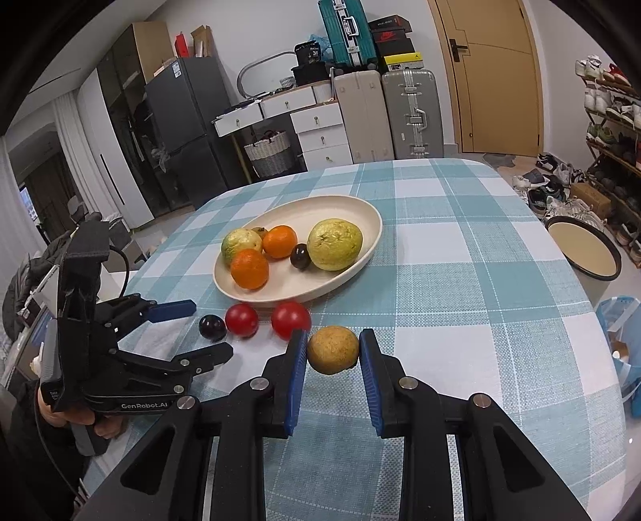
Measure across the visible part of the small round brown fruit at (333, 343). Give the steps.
True size ~ 2.3 cm
Edges: (333, 326), (333, 374)
Size in the image = 374 - 326 = 48 px
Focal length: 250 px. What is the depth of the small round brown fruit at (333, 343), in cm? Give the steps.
Depth = focal length * true size / size in the image = 250 * 2.3 / 48 = 12.0 cm
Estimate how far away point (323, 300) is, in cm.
22.1
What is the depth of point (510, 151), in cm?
179.7
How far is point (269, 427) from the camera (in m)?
0.06
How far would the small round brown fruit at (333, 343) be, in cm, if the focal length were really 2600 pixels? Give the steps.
Depth = focal length * true size / size in the image = 2600 * 2.3 / 48 = 124.6 cm
